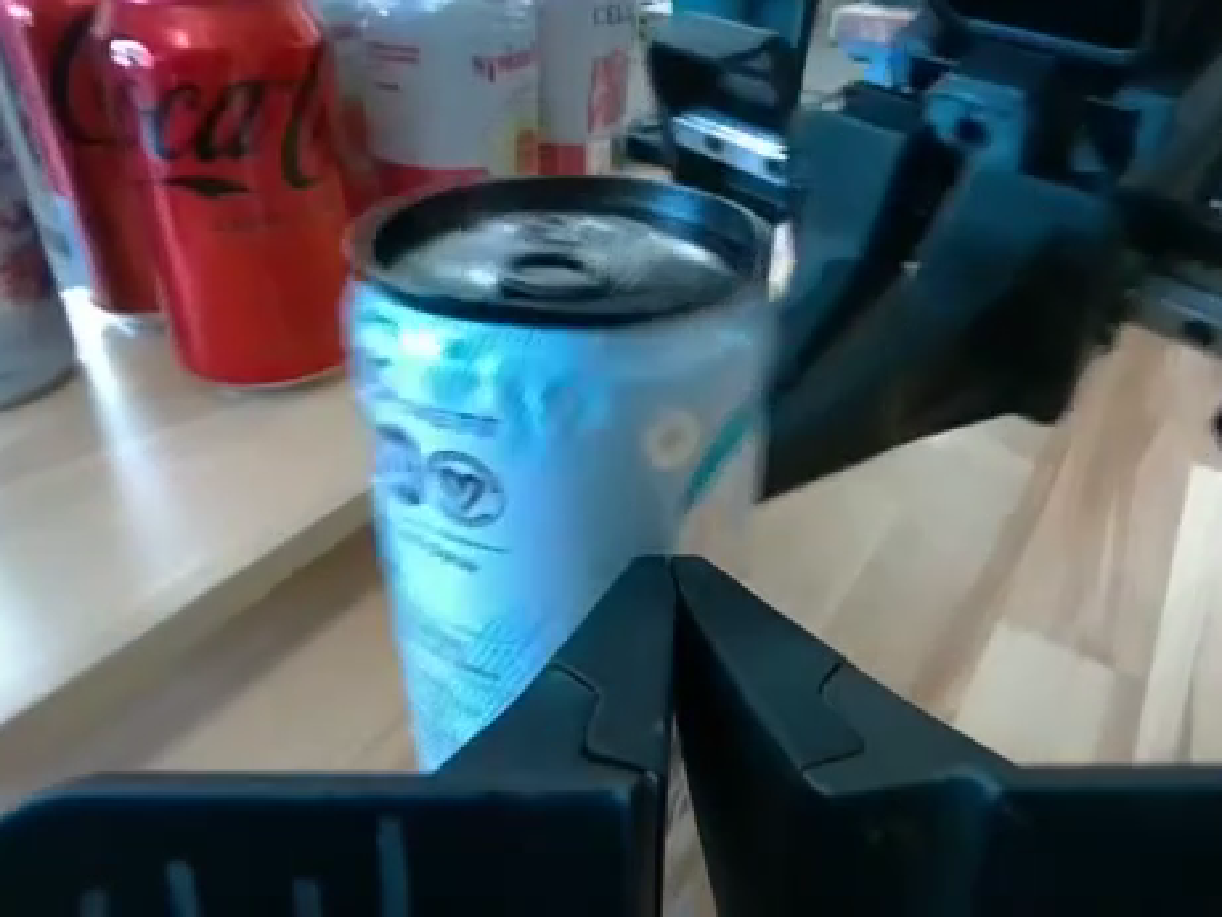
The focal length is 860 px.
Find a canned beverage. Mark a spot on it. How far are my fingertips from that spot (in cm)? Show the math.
Where the fingertips would meet: pixel (674, 598), depth ≈ 11.0 cm
Canned beverage: pixel (563, 332), depth ≈ 9.5 cm
Forward = object depth − fingertip depth = 9.5 − 11.0 = -1.5 cm
Right of the fingertips ≈ -1.4 cm
Down from the fingertips ≈ -3.2 cm
Straight-line distance = √(forward² + right² + down²) = √((-1.5)² + (-1.4)² + (-3.2)²) = 3.8 cm
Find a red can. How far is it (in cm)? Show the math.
Position in the image: (221, 51)
Edge pixels: (149, 187), (337, 140)
Size in the image = √((337 − 149)² + (187 − 140)²) = 194 px
True size ≈ 5.5 cm
Distance from the camera = focal length × true size / size in the image = 860 × 5.5 / 194 = 24.4 cm
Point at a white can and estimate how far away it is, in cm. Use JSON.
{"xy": [573, 131], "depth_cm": 37.1}
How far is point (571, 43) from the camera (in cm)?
35.0
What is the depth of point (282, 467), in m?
0.255
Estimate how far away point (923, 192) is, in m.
0.180
